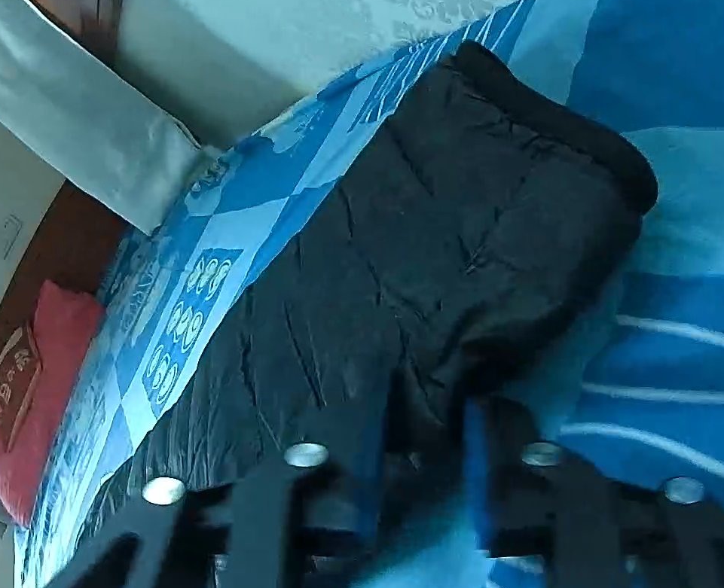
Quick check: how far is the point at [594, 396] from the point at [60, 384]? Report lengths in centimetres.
143.4
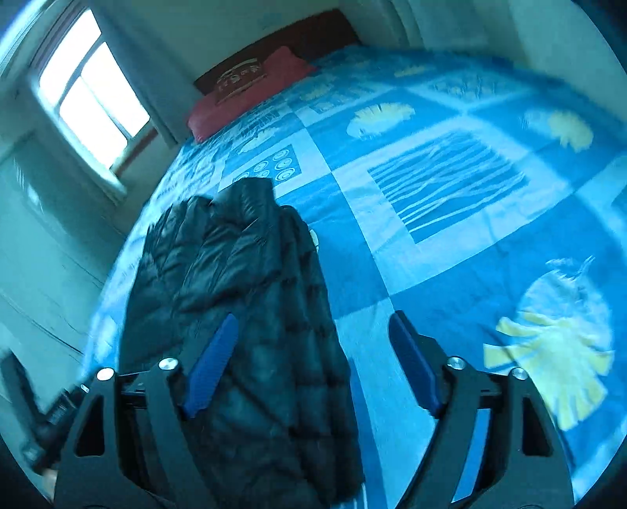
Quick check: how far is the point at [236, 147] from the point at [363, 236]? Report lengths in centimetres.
62.1
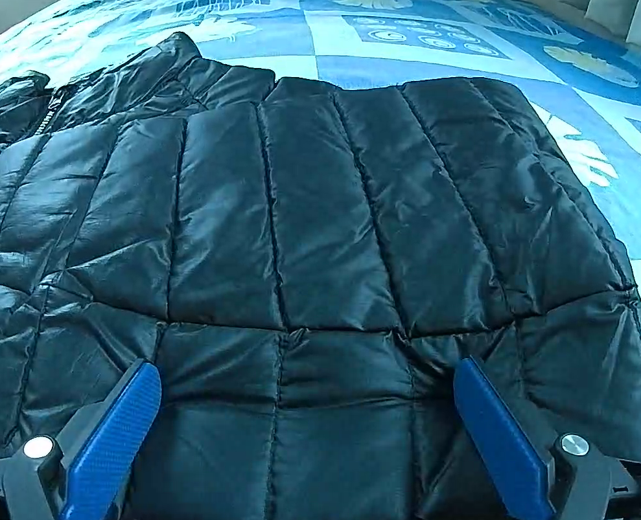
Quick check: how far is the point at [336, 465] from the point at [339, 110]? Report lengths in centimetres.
16.0
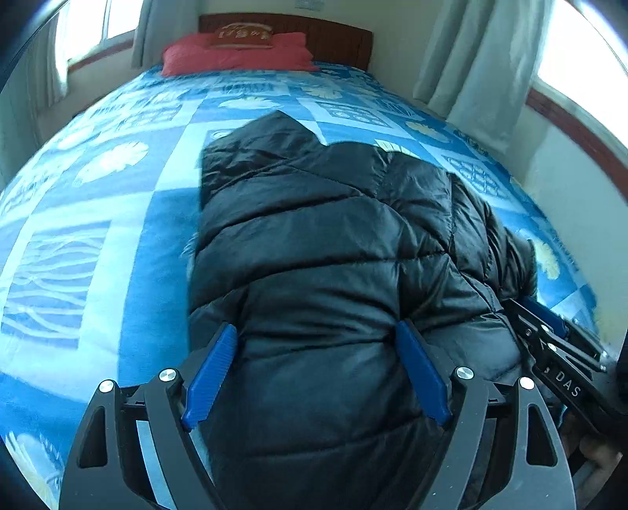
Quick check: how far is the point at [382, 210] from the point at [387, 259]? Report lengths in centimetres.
2.7
